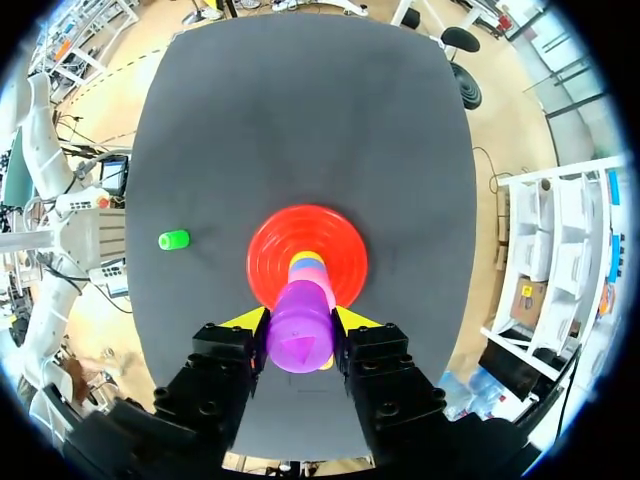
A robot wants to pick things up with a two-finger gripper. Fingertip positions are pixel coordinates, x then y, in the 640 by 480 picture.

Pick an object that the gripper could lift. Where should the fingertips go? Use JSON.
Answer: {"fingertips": [[175, 224], [178, 255]]}

